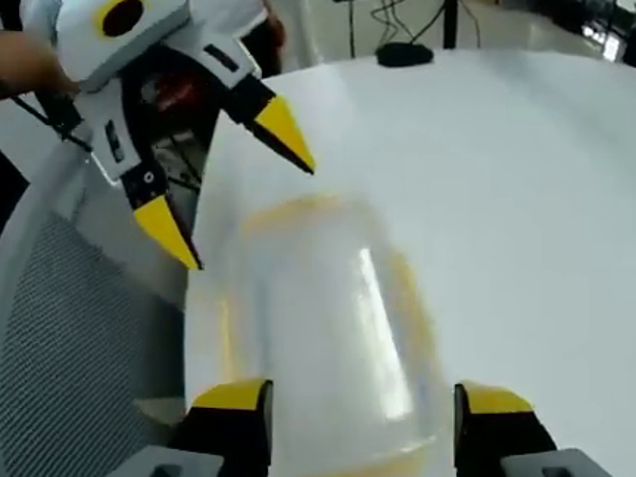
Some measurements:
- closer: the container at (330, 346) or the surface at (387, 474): the surface at (387, 474)
